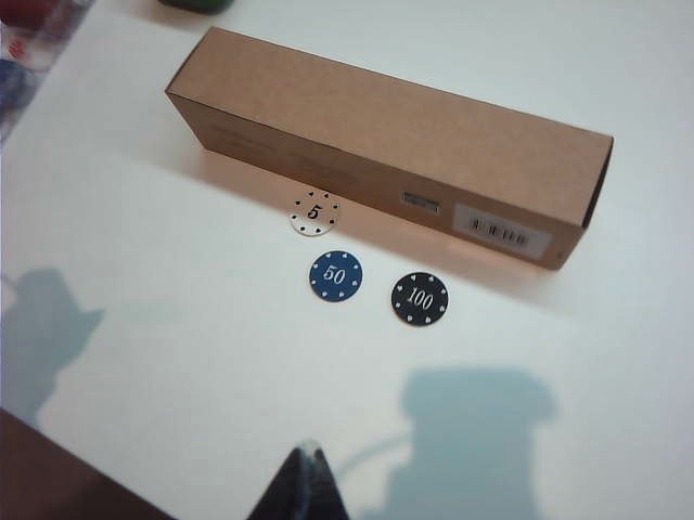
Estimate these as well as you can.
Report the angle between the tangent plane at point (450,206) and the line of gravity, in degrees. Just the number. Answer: 3
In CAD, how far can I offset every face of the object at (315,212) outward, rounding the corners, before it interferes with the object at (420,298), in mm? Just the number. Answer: 66
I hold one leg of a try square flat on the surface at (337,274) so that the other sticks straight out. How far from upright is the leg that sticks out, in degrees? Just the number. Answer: 0
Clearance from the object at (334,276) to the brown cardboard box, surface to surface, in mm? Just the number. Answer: 37
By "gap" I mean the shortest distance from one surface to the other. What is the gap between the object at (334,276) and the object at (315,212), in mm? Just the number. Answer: 16
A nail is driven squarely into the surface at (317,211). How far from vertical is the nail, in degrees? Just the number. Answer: 1
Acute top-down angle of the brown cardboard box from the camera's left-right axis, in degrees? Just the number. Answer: 25
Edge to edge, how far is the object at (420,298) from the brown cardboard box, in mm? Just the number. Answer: 30
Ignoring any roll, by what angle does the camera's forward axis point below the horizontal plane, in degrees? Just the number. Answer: 68
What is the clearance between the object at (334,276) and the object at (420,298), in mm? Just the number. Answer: 24
